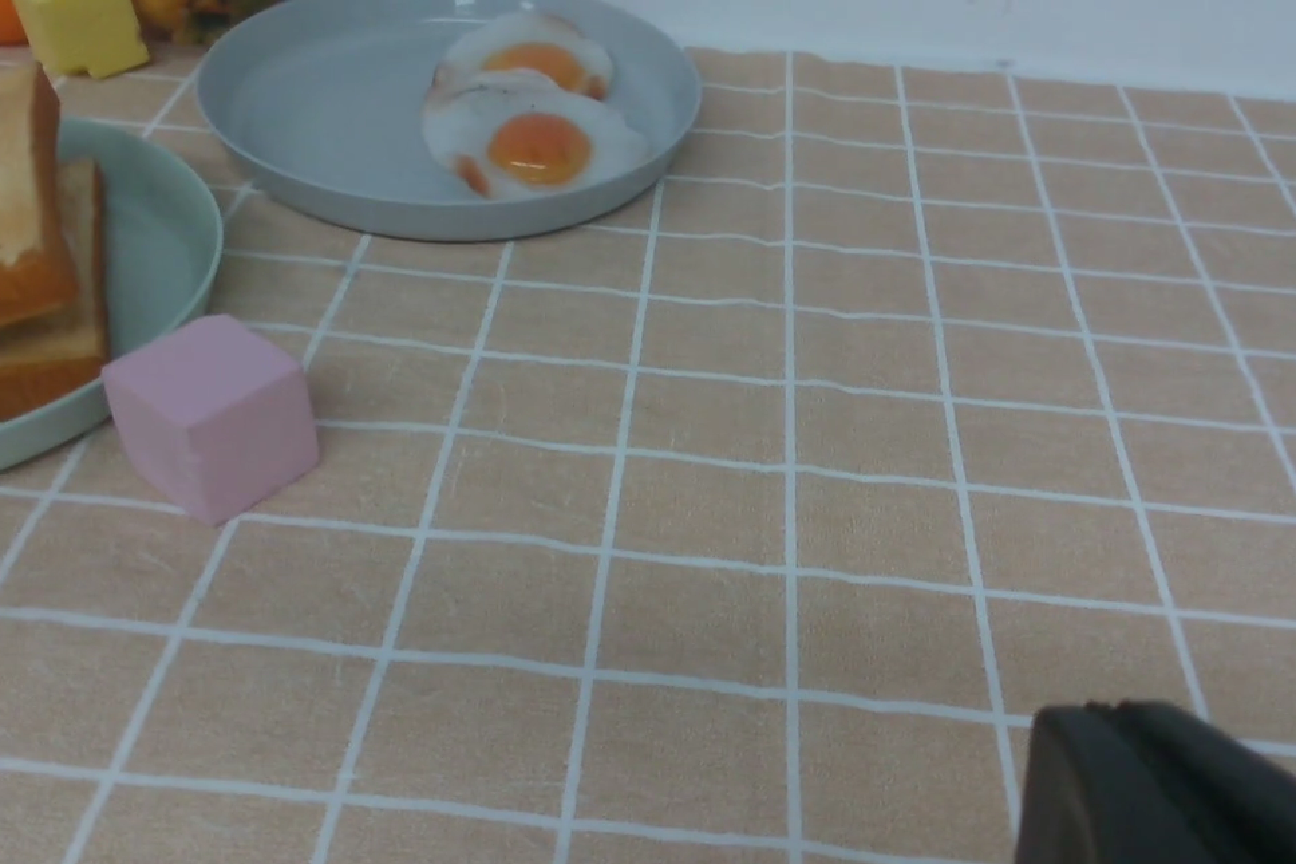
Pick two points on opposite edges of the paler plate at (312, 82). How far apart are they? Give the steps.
Physical span ~ 17.9 cm
Edge pixels: (206, 120), (694, 120)
Span in the image = 694 - 206 = 488 px
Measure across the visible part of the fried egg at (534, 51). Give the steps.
Physical span ~ 6.7 cm
Edge pixels: (452, 45), (611, 58)
Span in the image = sqrt((611 - 452)**2 + (58 - 45)**2) = 160 px
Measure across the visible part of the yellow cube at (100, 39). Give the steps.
Physical span ~ 4.3 cm
Edge pixels: (28, 39), (142, 39)
Span in the image = 142 - 28 = 114 px
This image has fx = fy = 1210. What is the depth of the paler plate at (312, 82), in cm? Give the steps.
Distance = focal length * physical span / span in the image = 1210 * 17.9 / 488 = 44.4 cm
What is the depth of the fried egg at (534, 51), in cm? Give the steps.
Distance = focal length * physical span / span in the image = 1210 * 6.7 / 160 = 50.7 cm
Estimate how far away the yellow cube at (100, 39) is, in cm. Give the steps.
Distance = focal length * physical span / span in the image = 1210 * 4.3 / 114 = 45.6 cm
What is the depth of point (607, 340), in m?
0.381
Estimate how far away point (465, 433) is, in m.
0.344
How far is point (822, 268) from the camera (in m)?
0.416
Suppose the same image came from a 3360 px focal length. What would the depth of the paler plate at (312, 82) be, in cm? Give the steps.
Distance = focal length * physical span / span in the image = 3360 * 17.9 / 488 = 123.2 cm
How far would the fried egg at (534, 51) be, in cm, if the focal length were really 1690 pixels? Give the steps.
Distance = focal length * physical span / span in the image = 1690 * 6.7 / 160 = 70.8 cm
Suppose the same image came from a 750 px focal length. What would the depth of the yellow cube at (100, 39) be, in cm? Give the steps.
Distance = focal length * physical span / span in the image = 750 * 4.3 / 114 = 28.3 cm
